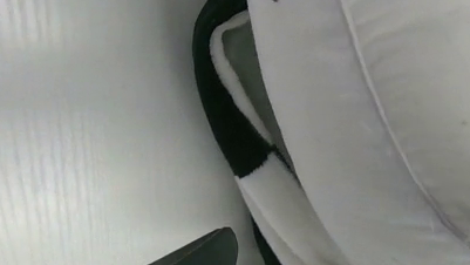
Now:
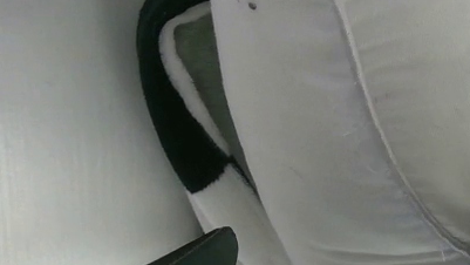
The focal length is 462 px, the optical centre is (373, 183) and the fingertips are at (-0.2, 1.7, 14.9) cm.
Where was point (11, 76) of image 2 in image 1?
[95, 81]
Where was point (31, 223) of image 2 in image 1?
[109, 205]
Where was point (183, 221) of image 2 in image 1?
[234, 201]
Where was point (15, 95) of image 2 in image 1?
[98, 97]
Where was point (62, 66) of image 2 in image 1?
[134, 71]
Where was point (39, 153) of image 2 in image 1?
[115, 145]
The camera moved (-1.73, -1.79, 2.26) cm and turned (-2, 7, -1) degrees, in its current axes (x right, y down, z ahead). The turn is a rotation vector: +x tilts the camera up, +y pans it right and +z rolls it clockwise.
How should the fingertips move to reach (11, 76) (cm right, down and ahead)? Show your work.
In image 1: (95, 81)
Lens distortion: small
With the camera's turn undone = (95, 81) rotated by (2, -7, 1) degrees = (11, 48)
Parallax in y = 48 − 76 = -28 px
Pixels from centre = 48 − 183 = -135 px
Depth = (focal length × move down − pixels from centre × move ahead) ÷ parallax = (462 × (-1.79) − (-135) × 2.26) ÷ (-28) = (-826.98 − (-305.1)) ÷ (-28) = -521.88 ÷ (-28) = 18.6 cm
Right of the camera ≈ -14.8 cm
Down from the camera ≈ -4.4 cm
Offset = (right, down, depth) − fingertips = (-14.8, -4.4, 18.6) − (-0.2, 1.7, 14.9) = (-14.6, -6.1, 3.7) cm
Is that point where the fingertips would close? no
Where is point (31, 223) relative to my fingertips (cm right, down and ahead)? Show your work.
In image 1: (109, 205)
Lens distortion: small
With the camera's turn undone = (109, 205) rotated by (2, -7, 1) degrees = (28, 184)
Parallax in y = 184 − 223 = -39 px
Pixels from centre = 184 − 183 = 1 px
Depth = (focal length × move down − pixels from centre × move ahead) ÷ parallax = (462 × (-1.79) − 1 × 2.26) ÷ (-39) = (-826.98 − 2.26) ÷ (-39) = -829.24 ÷ (-39) = 21.3 cm
Right of the camera ≈ -16.0 cm
Down from the camera ≈ 1.9 cm
Offset = (right, down, depth) − fingertips = (-16.0, 1.9, 21.3) − (-0.2, 1.7, 14.9) = (-15.8, 0.2, 6.4) cm
Is that point where the fingertips would close? no
